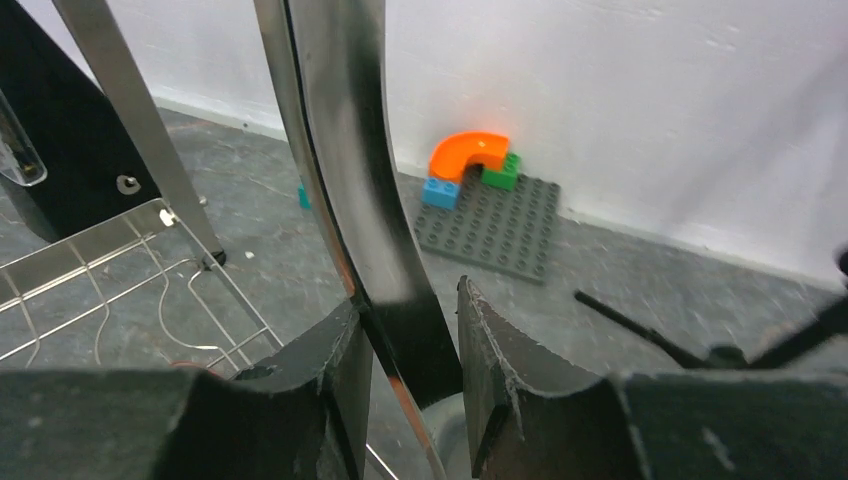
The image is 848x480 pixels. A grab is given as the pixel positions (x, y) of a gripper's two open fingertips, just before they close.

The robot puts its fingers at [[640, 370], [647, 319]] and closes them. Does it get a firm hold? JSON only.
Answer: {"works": true}

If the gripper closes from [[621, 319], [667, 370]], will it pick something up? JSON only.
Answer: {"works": false, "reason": "too_narrow"}

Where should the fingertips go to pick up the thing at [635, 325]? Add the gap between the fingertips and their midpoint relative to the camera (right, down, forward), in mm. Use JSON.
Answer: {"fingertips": [[681, 333], [692, 395]], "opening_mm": 50, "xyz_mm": [197, 90, 319]}

